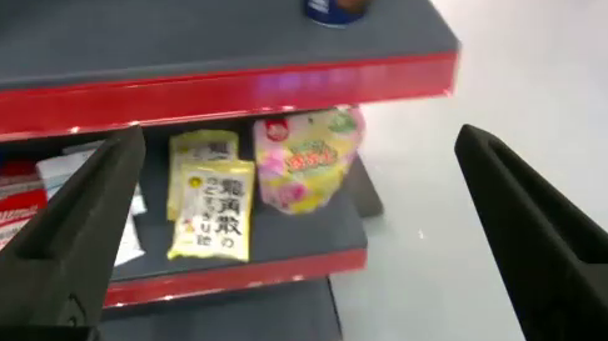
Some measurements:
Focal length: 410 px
Which is the closer of the two, the point at [432, 189] or the point at [277, 39]?
1: the point at [277, 39]
2: the point at [432, 189]
1
So which is further, the point at [373, 286] or the point at [423, 148]?
1: the point at [423, 148]
2: the point at [373, 286]
1
What's the spatial distance between the point at [277, 39] and the point at [63, 20]?
1: 0.21 m
2: 0.33 m
1
Is it more than 0.18 m from the camera to the point at [235, 94]?
1: No
2: Yes
2
